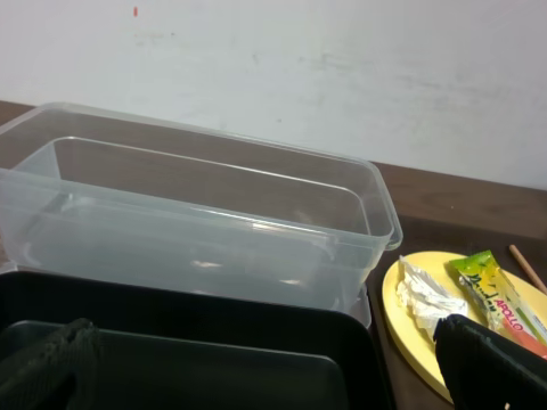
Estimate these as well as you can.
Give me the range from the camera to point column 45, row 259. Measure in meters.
0.290 m
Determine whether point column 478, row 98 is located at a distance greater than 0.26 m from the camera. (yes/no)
Yes
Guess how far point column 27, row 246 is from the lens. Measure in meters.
0.284 m
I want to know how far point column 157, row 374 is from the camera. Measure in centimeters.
24.5 cm
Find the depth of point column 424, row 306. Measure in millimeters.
316 mm
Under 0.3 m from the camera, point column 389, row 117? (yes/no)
No
